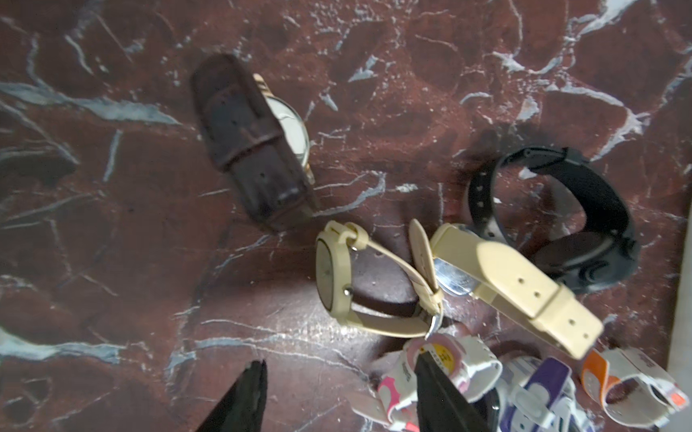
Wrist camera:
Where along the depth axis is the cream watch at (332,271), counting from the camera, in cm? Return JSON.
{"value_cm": 10.7}

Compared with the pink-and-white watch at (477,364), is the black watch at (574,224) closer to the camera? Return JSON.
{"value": false}

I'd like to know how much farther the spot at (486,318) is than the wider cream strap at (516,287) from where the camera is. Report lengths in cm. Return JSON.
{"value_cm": 6.8}

